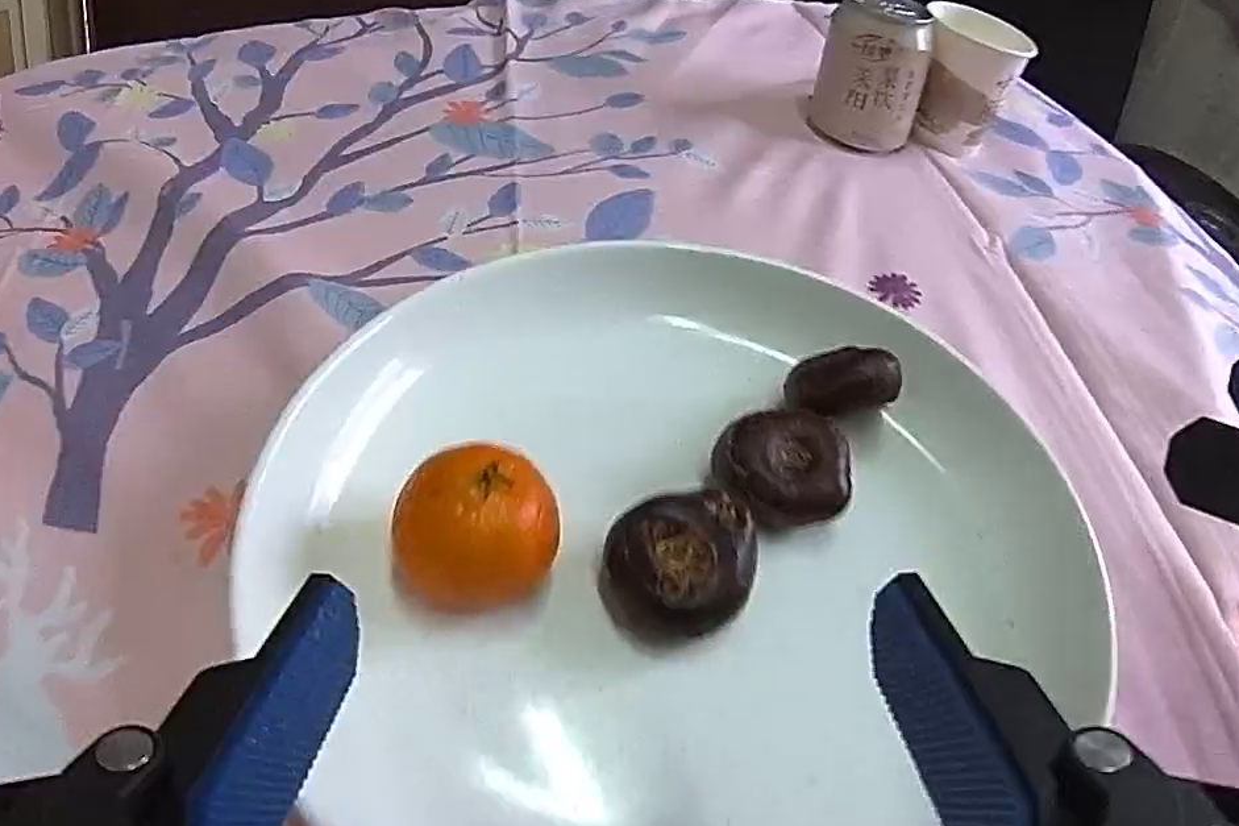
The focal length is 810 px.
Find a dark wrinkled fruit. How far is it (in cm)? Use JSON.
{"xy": [789, 459], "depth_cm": 24.5}
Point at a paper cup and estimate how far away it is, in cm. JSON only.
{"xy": [978, 55], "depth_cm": 41.8}
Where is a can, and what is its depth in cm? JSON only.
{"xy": [876, 55], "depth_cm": 41.7}
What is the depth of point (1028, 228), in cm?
41.2
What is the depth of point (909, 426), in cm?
27.8
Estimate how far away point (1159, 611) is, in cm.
24.3
